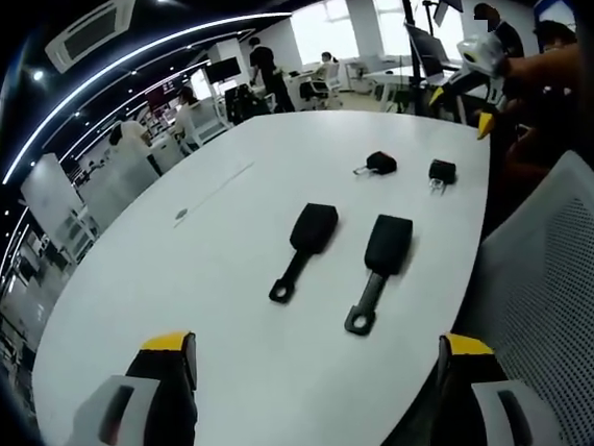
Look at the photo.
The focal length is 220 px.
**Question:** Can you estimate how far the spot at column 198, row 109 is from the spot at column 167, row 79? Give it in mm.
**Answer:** 3656

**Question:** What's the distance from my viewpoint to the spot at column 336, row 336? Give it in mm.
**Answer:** 214

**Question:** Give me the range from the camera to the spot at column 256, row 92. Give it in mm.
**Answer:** 2815

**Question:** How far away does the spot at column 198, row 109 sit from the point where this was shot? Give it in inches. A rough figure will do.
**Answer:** 85

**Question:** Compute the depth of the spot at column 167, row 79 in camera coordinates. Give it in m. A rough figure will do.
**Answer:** 3.98

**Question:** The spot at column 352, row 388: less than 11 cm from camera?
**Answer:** No.

